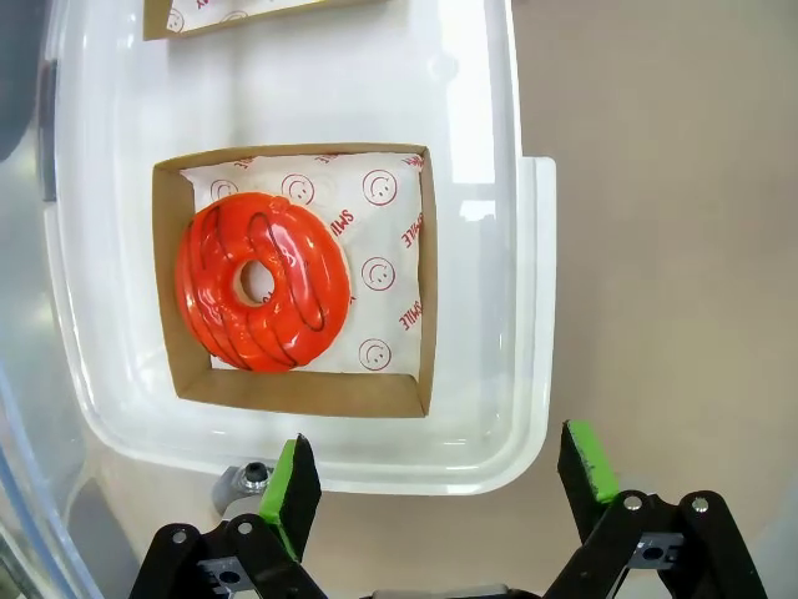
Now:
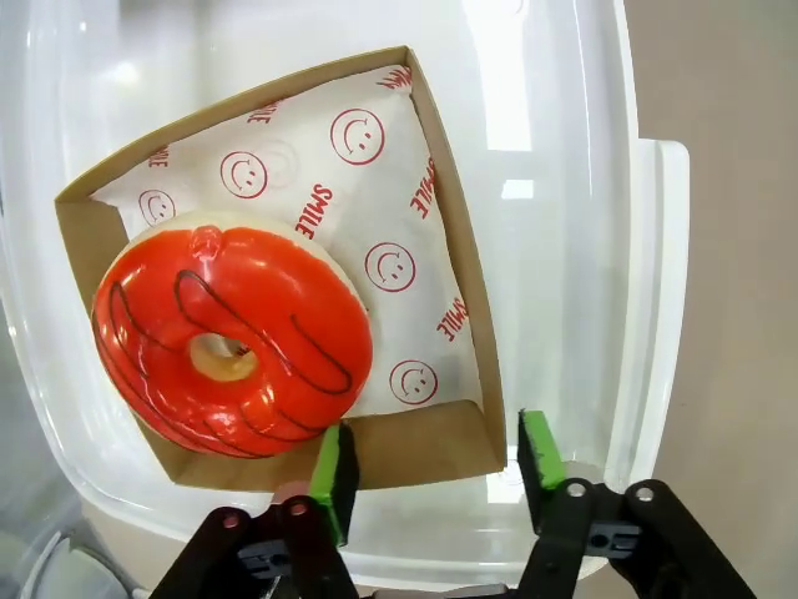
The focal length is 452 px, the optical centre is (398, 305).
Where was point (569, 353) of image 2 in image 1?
[481, 298]
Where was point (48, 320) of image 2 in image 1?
[89, 285]
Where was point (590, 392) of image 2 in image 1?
[498, 326]
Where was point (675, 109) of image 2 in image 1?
[556, 136]
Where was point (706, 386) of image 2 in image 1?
[591, 331]
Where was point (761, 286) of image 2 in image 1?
[629, 257]
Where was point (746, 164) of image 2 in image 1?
[611, 171]
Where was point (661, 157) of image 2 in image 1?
[535, 167]
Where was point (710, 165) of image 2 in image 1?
[582, 173]
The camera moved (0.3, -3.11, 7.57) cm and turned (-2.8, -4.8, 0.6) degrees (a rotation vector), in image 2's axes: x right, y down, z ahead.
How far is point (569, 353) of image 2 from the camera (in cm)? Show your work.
In image 1: (481, 298)
Lens distortion: too large to triangulate
Depth ≈ 14.4 cm
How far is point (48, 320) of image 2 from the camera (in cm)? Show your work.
In image 1: (89, 285)
Lens distortion: too large to triangulate
Depth ≈ 18.5 cm
